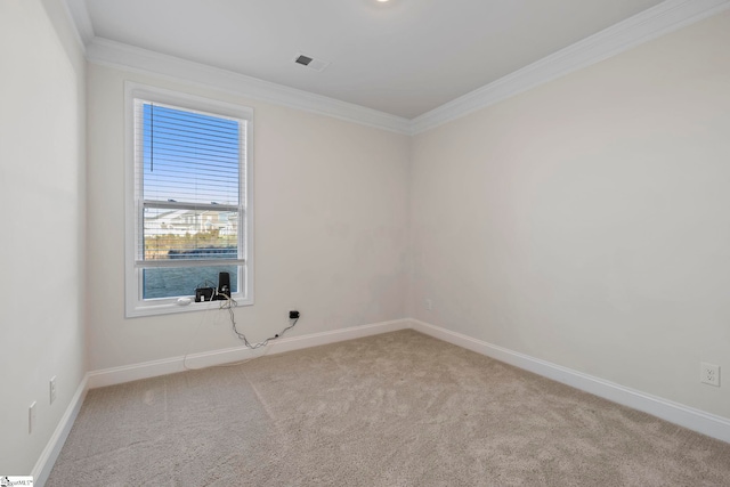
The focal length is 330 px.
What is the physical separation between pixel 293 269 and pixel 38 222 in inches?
82.9

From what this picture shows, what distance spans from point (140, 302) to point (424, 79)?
324cm

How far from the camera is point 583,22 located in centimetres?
231

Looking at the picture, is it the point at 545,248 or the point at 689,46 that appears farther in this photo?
the point at 545,248

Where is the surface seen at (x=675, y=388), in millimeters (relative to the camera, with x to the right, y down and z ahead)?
(2025, 944, 2154)

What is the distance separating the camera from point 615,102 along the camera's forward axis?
2424 mm

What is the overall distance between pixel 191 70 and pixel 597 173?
3474 millimetres

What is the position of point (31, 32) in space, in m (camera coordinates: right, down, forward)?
(-1.54, -0.97, 1.52)

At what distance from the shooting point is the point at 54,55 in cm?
182

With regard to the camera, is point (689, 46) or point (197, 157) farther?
point (197, 157)

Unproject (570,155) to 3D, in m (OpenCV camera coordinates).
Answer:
(1.67, -0.71, 2.69)

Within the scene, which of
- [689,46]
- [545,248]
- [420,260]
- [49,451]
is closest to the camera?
[49,451]

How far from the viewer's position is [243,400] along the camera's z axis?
2416mm

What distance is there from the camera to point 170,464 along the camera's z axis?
1735 millimetres

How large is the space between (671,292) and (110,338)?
162 inches

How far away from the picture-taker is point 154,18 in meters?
2.31

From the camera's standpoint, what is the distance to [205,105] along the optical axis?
3.04 meters

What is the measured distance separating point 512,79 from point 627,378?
104 inches

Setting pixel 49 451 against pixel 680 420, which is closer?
pixel 49 451

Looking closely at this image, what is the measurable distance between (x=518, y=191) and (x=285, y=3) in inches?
94.7

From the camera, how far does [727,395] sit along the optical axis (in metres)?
1.96

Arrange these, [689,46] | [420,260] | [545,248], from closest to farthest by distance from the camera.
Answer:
[689,46], [545,248], [420,260]

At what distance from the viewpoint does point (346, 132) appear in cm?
384
